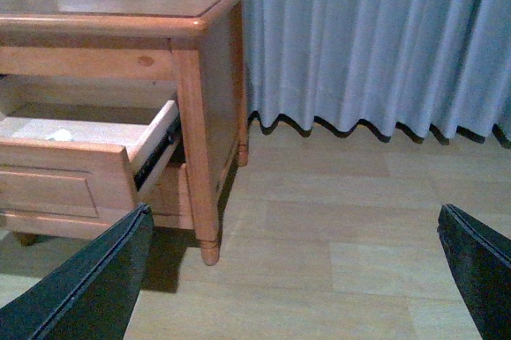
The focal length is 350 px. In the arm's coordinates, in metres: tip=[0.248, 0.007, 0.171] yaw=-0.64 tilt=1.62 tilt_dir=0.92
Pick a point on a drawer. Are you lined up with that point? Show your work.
Drawer: at (91, 176)
Where the gripper would land, going straight down: below the image
Gap right in the image ~ -0.195 m
Gap up in the image ~ 0.232 m
Image right, in the arm's axes = (cos(yaw), sin(yaw)) = (cos(-0.64), sin(-0.64)) = (0.802, -0.597)
Image up, in the arm's axes = (-sin(yaw), cos(yaw)) = (0.597, 0.802)
Move = gap right * image right + gap up * image up = -0.195 * (0.802, -0.597) + 0.232 * (0.597, 0.802) = (-0.018, 0.302) m
Goal = tip + move = (0.248, 0.007) + (-0.018, 0.302) = (0.230, 0.309) m
Length of the move = sqrt((-0.018)**2 + 0.302**2) = 0.303 m
Lined up (within 0.02 m)? 0.303 >= 0.02, so no
